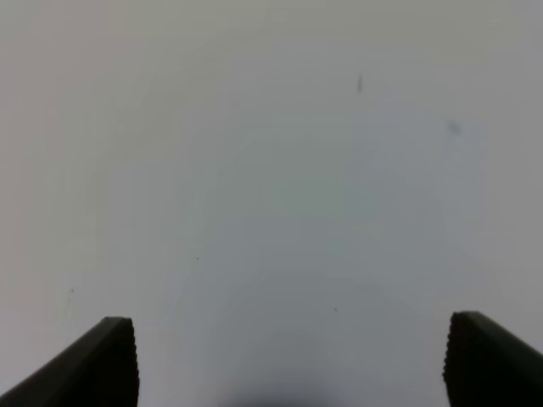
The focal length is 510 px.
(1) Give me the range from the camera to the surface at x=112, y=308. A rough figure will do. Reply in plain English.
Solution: About 34 cm from the camera.
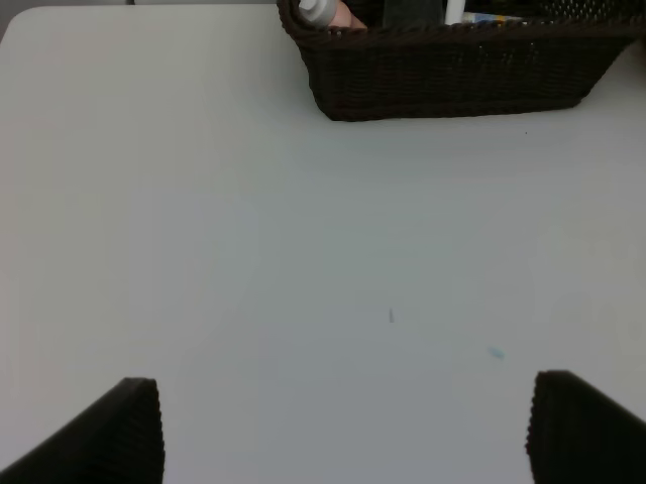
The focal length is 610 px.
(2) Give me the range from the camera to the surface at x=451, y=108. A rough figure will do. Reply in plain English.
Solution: About 51 cm from the camera.
